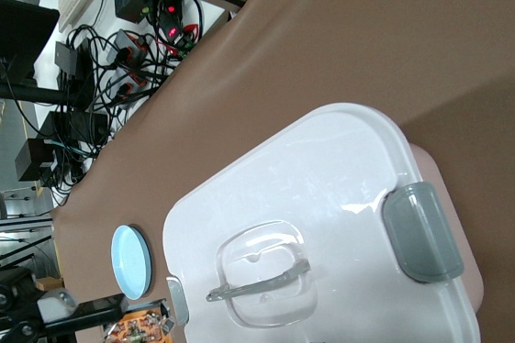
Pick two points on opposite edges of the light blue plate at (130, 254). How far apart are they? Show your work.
Real span ~ 18.5 cm
Edge pixels: (131, 226), (131, 298)
Span in pixels = 298 - 226 = 72 px
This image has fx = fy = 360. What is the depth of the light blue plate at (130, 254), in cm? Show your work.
Depth = focal length * real span / span in pixels = 360 * 18.5 / 72 = 92.5 cm
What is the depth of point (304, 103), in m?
0.47
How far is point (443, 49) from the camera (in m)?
0.34
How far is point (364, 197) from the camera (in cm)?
26.0
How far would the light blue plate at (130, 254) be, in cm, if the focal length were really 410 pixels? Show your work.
Depth = focal length * real span / span in pixels = 410 * 18.5 / 72 = 105.3 cm
